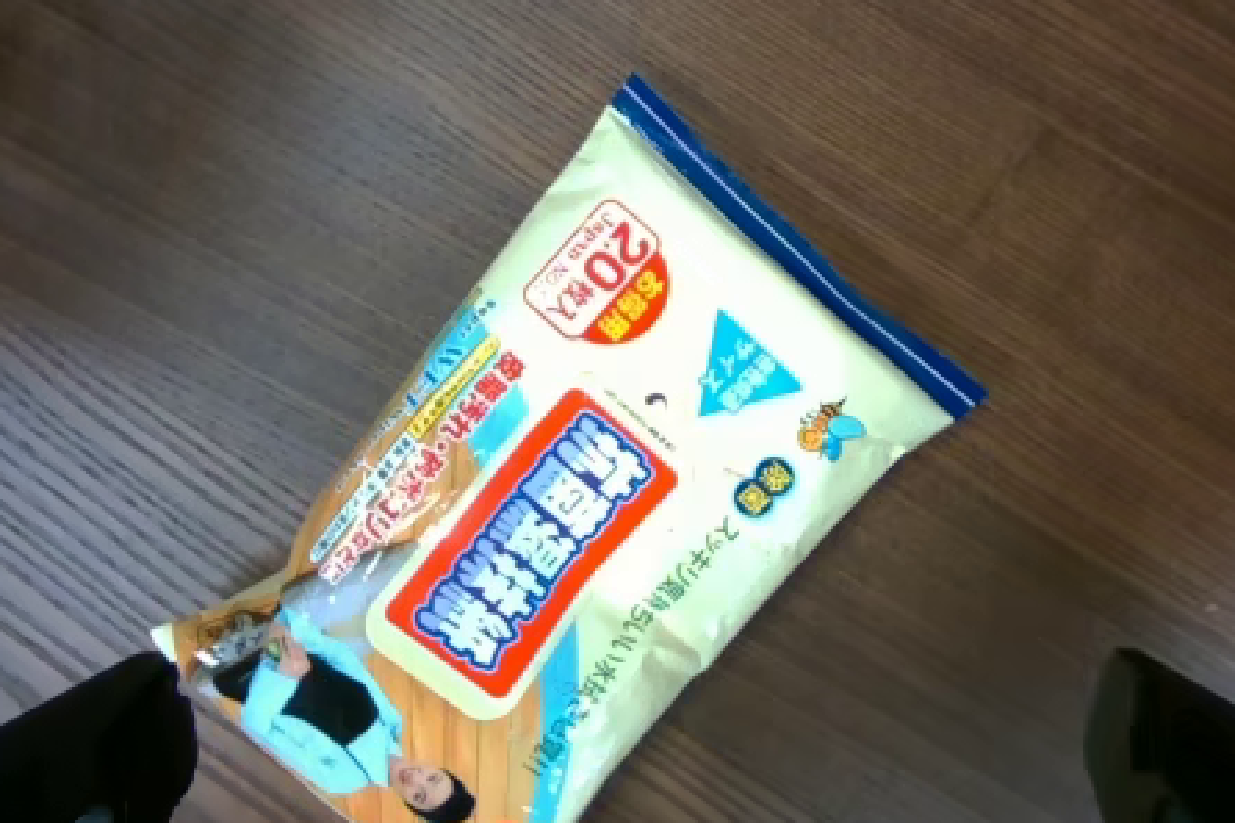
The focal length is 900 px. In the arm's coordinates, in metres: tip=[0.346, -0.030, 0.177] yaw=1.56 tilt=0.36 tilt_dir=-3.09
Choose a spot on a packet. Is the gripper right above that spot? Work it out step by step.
Packet: at (660, 400)
Where the gripper would land: (649, 449)
Offset right in the image ≈ 0.003 m
Offset up in the image ≈ 0.014 m
Image right, in the arm's axes = (cos(yaw), sin(yaw)) = (cos(1.56), sin(1.56)) = (0.011, 1.000)
Image up, in the arm's axes = (-sin(yaw), cos(yaw)) = (-1.000, 0.011)
Move = offset right · image right + offset up · image up = 0.003 · (0.011, 1.000) + 0.014 · (-1.000, 0.011) = (-0.014, 0.003) m
New position = tip + move = (0.346, -0.030) + (-0.014, 0.003) = (0.332, -0.027) m
Distance to move = √((-0.014)² + 0.003²) = 0.014 m
Lined up (within 0.02 m)? 0.014 < 0.02, so yes
